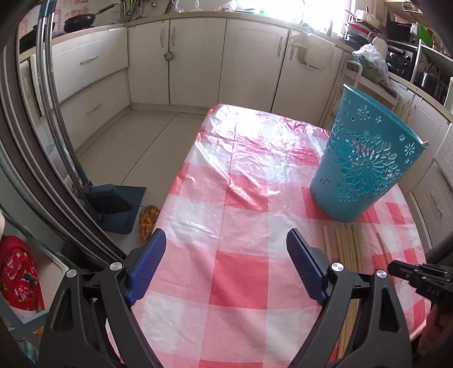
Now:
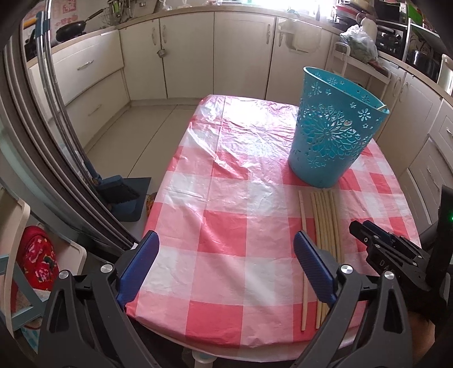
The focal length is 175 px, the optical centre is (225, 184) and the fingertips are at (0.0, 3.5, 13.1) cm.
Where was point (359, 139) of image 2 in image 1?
[397, 175]
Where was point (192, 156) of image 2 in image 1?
[201, 177]
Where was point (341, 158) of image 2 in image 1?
[375, 193]
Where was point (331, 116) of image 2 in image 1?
[376, 147]
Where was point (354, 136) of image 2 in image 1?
[395, 171]
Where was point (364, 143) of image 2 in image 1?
[399, 177]
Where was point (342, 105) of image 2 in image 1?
[391, 136]
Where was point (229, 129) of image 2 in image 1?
[244, 146]
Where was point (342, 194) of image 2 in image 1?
[364, 229]
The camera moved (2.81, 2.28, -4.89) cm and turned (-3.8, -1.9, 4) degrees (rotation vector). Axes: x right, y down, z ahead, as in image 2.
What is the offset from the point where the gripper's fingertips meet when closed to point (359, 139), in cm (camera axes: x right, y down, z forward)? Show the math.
In image 1: (397, 175)
Lens distortion: too large to triangulate
Estimated depth ≈ 16.1 cm
Right of the camera ≈ 16.5 cm
Down from the camera ≈ -5.4 cm
Offset = (right, down, depth) - fingertips = (16.5, -5.4, 16.1) - (0.0, 3.5, 13.1) = (16.5, -8.9, 3.0) cm
Between the fingers? no
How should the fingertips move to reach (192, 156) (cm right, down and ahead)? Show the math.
In image 1: (201, 177)
Lens distortion: small
Corrected for the turn = (201, 177) rotated by (3.8, 1.9, -4) degrees = (206, 167)
Shift in x = 206 - 192 = 14 px
Pixels from centre = 206 - 225 = -19 px
Depth = (focal length × move right - pixels from centre × move ahead) / shift = (175 × 2.81 - (-19) × (-4.89)) / 14 = (491.75 - 92.91) / 14 = 398.84 / 14 = 28.5 cm
Right of the camera = (x - centre x) × depth / focal length = (192 - 225) × 28.5 / 175 = -5.4 cm
Down from the camera = (y - centre y) × depth / focal length = (156 - 184) × 28.5 / 175 = -4.6 cm
Offset = (right, down, depth) - fingertips = (-5.4, -4.6, 28.5) - (0.0, 3.5, 13.1) = (-5.4, -8.1, 15.4) cm
Between the fingers? no
